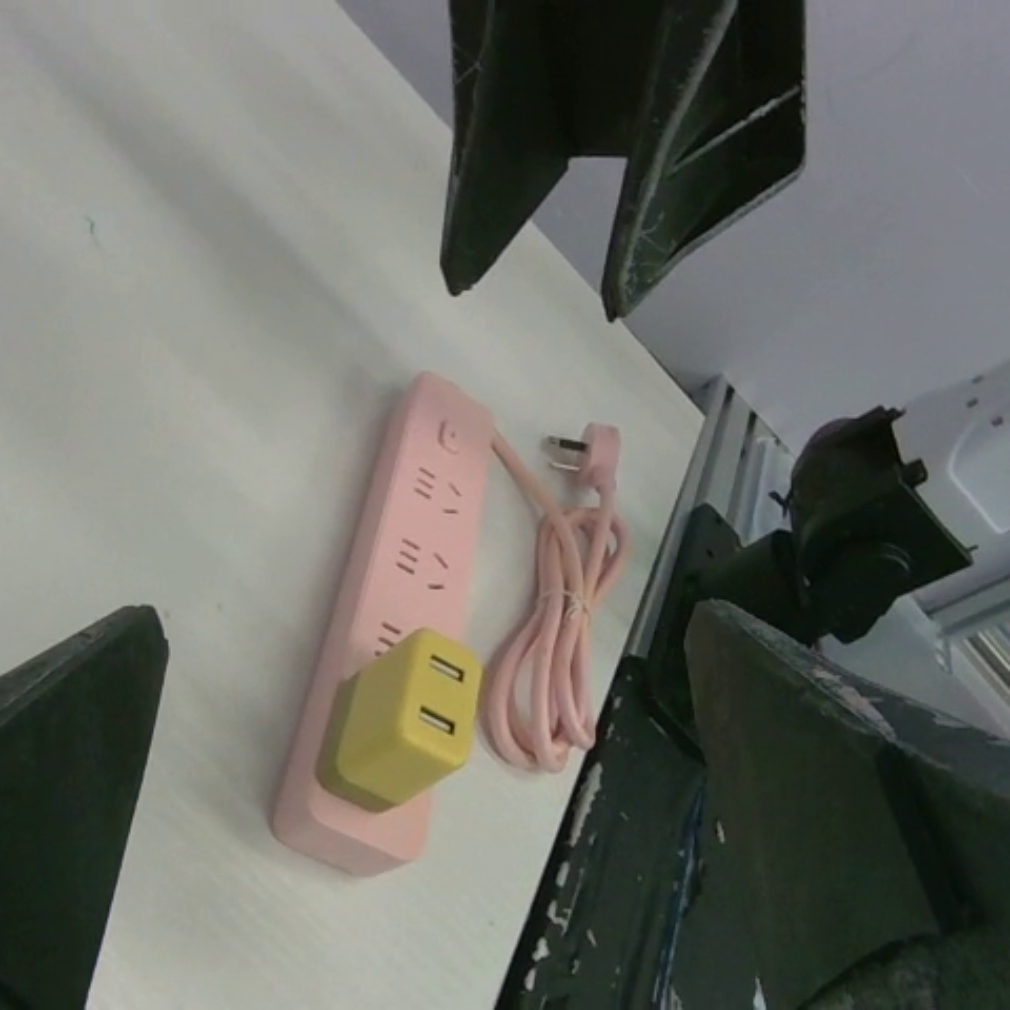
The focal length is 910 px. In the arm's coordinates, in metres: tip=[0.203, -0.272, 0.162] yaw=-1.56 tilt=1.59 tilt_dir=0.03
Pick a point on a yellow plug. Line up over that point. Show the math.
Yellow plug: pixel (407, 703)
Spot straight below the gripper: (83, 881)
Offset right in the picture ≈ 0.055 m
Offset up in the picture ≈ 0.040 m
Picture right, in the arm's axes = (cos(yaw), sin(yaw)) = (cos(-1.56), sin(-1.56)) = (0.011, -1.000)
Picture up, in the arm's axes = (-sin(yaw), cos(yaw)) = (1.000, 0.011)
Move = offset right × picture right + offset up × picture up = 0.055 × (0.011, -1.000) + 0.040 × (1.000, 0.011) = (0.041, -0.055) m
Target = tip + move = (0.203, -0.272) + (0.041, -0.055) = (0.244, -0.327) m
Length of the move = √(0.041² + (-0.055)²) = 0.069 m
Lined up already (within 0.02 m)? 0.069 ≥ 0.02, so no
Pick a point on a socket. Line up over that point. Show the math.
Socket: pixel (407, 577)
Spot straight below the gripper: (83, 881)
Offset right in the picture ≈ 0.083 m
Offset up in the picture ≈ 0.121 m
Picture right, in the arm's axes = (cos(yaw), sin(yaw)) = (cos(-1.56), sin(-1.56)) = (0.011, -1.000)
Picture up, in the arm's axes = (-sin(yaw), cos(yaw)) = (1.000, 0.011)
Move = offset right × picture right + offset up × picture up = 0.083 × (0.011, -1.000) + 0.121 × (1.000, 0.011) = (0.122, -0.082) m
Target = tip + move = (0.203, -0.272) + (0.122, -0.082) = (0.325, -0.354) m
Length of the move = √(0.122² + (-0.082)²) = 0.147 m
Lined up already (within 0.02 m)? 0.147 ≥ 0.02, so no
